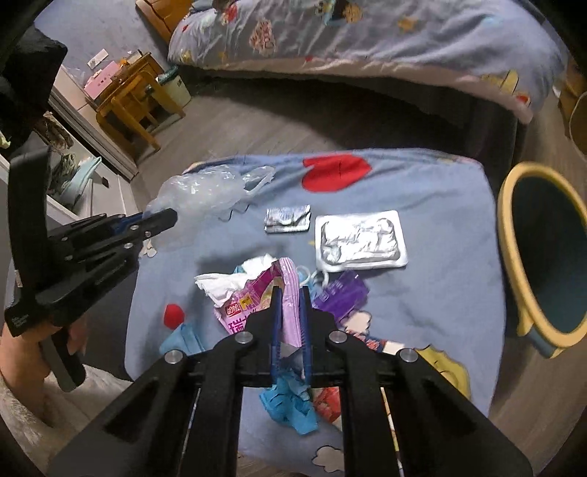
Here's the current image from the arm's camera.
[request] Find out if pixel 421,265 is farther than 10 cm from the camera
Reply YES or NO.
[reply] YES
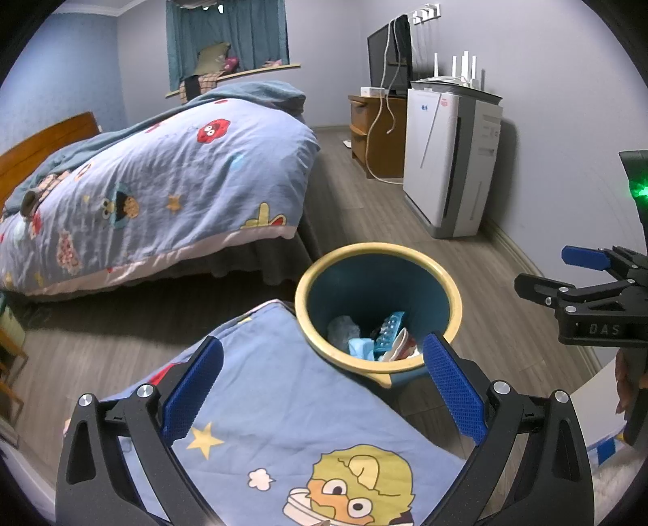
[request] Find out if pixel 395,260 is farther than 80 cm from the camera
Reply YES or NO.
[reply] NO
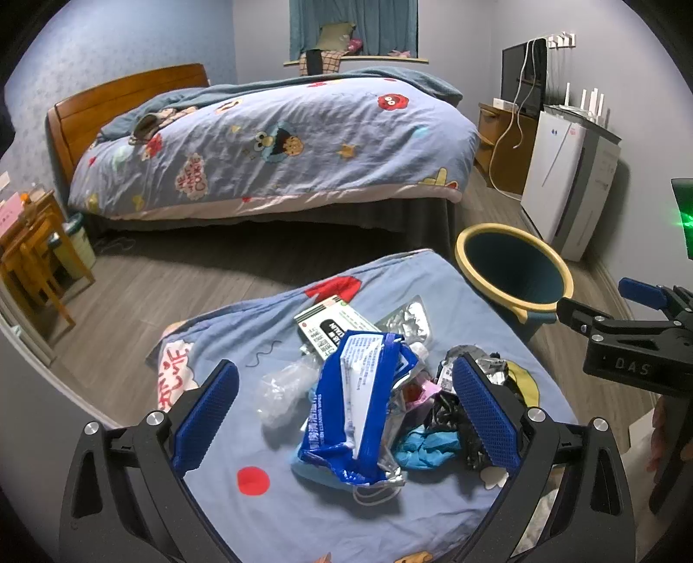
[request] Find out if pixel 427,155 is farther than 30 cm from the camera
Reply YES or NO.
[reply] YES
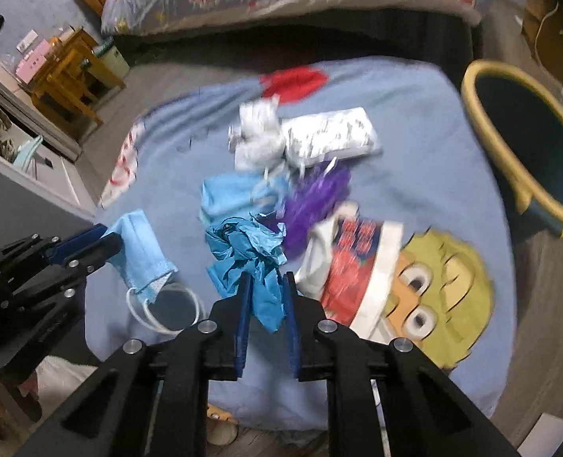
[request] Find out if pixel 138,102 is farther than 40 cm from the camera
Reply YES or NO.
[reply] YES
